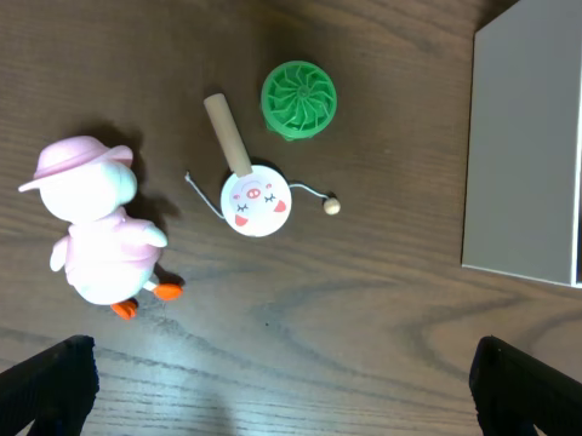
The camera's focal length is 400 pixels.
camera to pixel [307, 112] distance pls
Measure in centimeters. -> Around 26.5 cm.
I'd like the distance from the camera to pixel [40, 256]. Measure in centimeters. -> 25.9 cm or so.
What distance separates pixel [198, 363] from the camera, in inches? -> Pixel [198, 363] sits about 10.9 in away.
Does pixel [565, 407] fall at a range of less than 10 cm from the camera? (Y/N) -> Y.
